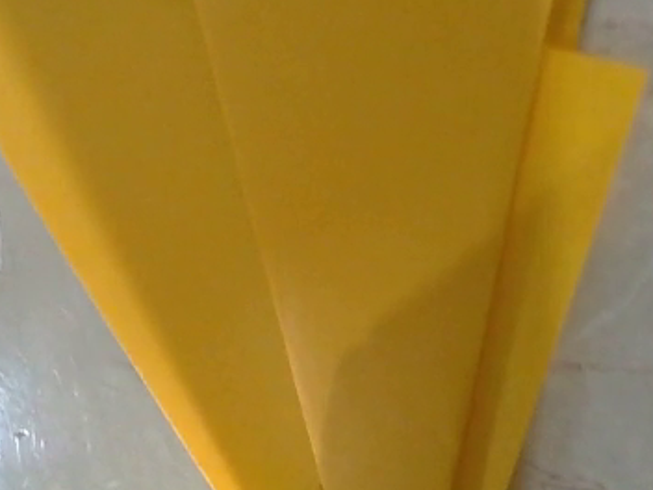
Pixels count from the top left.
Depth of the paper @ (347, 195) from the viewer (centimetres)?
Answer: Approximately 6.9 centimetres.
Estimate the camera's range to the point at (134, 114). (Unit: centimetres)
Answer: Approximately 8.5 centimetres.
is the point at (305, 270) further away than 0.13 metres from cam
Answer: No.
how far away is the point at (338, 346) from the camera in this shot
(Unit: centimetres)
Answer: Approximately 7.5 centimetres.
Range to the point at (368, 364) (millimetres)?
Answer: Approximately 74 millimetres.
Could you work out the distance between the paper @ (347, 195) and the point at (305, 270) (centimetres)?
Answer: Approximately 1.0 centimetres.
